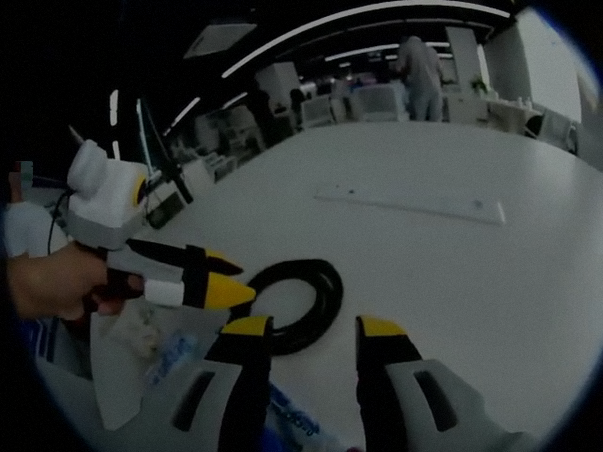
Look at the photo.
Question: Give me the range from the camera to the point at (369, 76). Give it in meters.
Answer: roughly 2.289 metres

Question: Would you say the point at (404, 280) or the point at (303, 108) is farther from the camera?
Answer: the point at (303, 108)

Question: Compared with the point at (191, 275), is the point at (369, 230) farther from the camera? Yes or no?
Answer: yes

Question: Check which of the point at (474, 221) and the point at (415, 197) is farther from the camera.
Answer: the point at (415, 197)

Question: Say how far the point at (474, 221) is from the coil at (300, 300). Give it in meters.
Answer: roughly 0.221 metres

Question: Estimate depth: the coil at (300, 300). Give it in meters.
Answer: roughly 0.179 metres

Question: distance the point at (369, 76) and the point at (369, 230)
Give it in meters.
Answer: roughly 3.221 metres

